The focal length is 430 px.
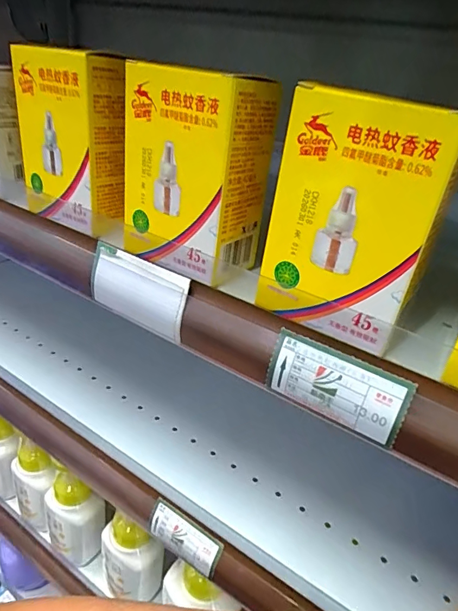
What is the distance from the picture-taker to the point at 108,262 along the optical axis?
0.254 meters

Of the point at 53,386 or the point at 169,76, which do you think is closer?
the point at 169,76

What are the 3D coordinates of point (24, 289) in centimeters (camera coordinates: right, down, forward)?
(-24.3, -1.9, 50.7)

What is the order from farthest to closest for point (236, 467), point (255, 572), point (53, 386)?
point (53, 386) > point (236, 467) > point (255, 572)

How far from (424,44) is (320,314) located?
426mm

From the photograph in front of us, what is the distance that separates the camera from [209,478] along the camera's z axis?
0.384 meters

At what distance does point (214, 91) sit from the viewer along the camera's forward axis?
19.1 centimetres

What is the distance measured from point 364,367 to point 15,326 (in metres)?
0.451

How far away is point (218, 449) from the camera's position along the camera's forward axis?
38.7 cm

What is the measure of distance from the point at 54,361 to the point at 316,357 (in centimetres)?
37.2

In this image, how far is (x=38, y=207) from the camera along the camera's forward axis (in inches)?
11.37

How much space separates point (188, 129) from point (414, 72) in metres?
0.416

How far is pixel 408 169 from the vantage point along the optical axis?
6.15 inches

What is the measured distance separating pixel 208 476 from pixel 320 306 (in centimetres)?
25.2

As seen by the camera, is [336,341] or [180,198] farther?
[180,198]

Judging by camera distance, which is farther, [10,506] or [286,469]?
[10,506]

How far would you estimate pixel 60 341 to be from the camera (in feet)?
1.542

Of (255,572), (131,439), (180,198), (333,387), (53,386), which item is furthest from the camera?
(53,386)

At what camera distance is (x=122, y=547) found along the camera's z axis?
0.474 metres

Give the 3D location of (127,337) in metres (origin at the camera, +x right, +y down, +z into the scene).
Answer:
(-0.099, 0.031, 0.416)

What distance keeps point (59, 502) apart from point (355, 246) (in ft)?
1.596

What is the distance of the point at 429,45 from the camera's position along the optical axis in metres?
0.463

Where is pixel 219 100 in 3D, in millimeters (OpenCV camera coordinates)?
(-4, -91, 190)
